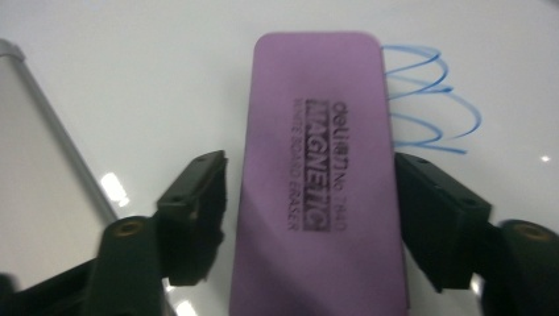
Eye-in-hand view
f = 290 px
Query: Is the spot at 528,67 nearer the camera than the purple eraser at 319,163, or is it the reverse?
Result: Closer: the purple eraser at 319,163
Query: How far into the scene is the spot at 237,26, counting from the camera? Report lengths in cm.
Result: The spot at 237,26 sits about 15.9 cm away.
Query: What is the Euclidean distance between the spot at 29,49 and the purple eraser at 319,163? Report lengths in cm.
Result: I'd say 18.4 cm.
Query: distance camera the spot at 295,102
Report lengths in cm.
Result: Close to 9.0 cm.
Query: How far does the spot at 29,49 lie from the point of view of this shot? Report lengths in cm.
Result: Looks like 16.3 cm.
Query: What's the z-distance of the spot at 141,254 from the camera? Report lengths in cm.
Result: Close to 5.5 cm.
